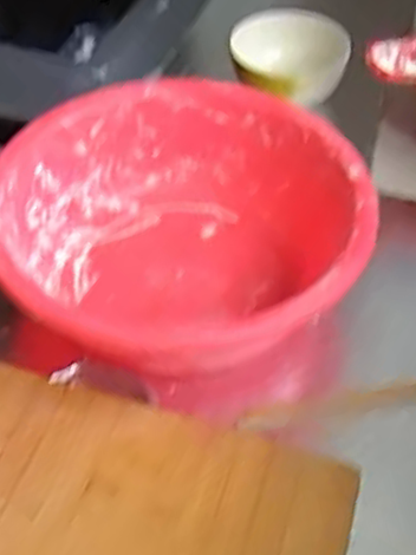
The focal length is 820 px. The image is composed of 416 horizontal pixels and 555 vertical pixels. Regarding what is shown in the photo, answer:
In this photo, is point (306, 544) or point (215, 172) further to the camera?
point (215, 172)

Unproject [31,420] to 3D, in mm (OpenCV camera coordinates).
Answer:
(-112, 90, 519)

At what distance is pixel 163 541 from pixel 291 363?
164 millimetres

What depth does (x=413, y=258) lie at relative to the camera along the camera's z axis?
0.779m

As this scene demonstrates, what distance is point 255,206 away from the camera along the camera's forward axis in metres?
0.674

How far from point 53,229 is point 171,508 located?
10.06 inches

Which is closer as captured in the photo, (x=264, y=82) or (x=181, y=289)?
(x=181, y=289)

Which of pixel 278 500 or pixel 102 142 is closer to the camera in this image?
pixel 278 500

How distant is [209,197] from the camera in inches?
27.31

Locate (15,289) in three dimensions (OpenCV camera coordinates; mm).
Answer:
(-119, 8, 506)

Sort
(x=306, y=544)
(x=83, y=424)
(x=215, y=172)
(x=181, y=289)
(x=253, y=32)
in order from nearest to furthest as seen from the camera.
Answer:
(x=306, y=544) → (x=83, y=424) → (x=181, y=289) → (x=215, y=172) → (x=253, y=32)

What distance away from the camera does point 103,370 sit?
0.572 meters

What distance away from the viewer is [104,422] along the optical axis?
0.517 metres

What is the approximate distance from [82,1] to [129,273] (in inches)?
18.34

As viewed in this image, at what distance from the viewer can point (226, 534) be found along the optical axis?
47.1 cm

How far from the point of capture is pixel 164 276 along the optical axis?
633 millimetres

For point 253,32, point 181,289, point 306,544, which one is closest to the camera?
point 306,544

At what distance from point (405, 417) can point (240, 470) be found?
0.139 m

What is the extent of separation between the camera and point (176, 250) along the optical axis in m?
0.658

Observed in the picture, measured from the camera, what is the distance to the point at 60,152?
642 mm

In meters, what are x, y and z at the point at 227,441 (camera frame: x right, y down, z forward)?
(0.012, 0.100, 0.509)

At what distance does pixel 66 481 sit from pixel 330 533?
157 millimetres

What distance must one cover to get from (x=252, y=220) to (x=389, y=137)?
19.9cm
